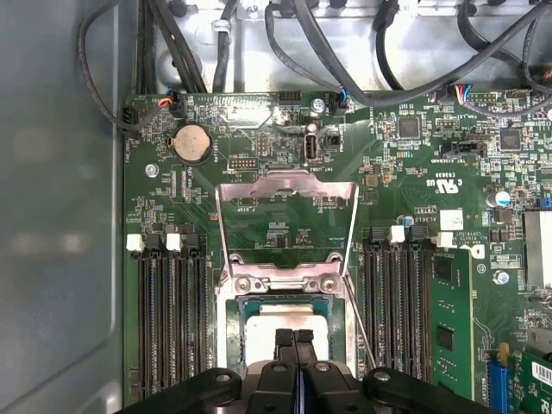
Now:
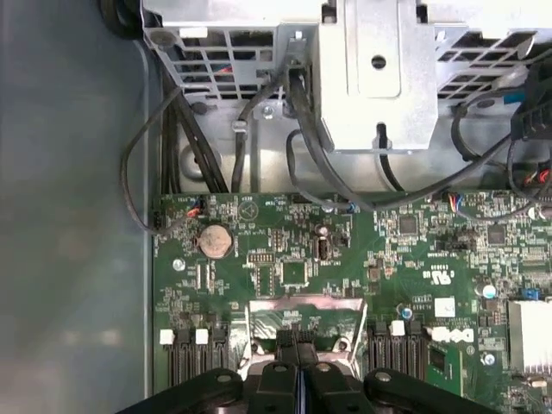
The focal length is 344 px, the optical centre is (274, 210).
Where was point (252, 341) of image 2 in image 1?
[233, 254]
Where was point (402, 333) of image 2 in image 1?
[402, 239]
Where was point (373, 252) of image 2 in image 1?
[370, 157]
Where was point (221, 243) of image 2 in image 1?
[198, 144]
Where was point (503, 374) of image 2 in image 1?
[518, 296]
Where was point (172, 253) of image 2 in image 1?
[145, 158]
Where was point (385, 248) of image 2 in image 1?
[384, 153]
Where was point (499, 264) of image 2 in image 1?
[514, 172]
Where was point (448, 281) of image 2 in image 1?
[455, 190]
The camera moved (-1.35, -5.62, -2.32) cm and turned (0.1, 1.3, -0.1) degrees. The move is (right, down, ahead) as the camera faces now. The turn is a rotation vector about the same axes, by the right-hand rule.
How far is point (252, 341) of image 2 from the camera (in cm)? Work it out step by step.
Same point in image 1: (233, 254)
Lens distortion: small
With the camera's turn undone = (233, 254) rotated by (-0.1, -1.3, 0.1) degrees = (225, 255)
Shift in y = 255 - 341 = -86 px
Pixels from centre = 255 - 210 = 45 px
Depth = (focal length * move down - pixels from centre * move ahead) / shift = (344 * (-5.62) - 45 * (-2.32)) / (-86) = (-1933.28 - (-104.4)) / (-86) = -1828.88 / (-86) = 21.3 cm
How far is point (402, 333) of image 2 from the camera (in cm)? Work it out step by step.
Same point in image 1: (402, 239)
Lens distortion: small
With the camera's turn undone = (402, 239) rotated by (-0.1, -1.3, 0.1) degrees = (393, 240)
Shift in y = 240 - 333 = -93 px
Pixels from centre = 240 - 210 = 30 px
Depth = (focal length * move down - pixels from centre * move ahead) / shift = (344 * (-5.62) - 30 * (-2.32)) / (-93) = (-1933.28 - (-69.6)) / (-93) = -1863.68 / (-93) = 20.0 cm
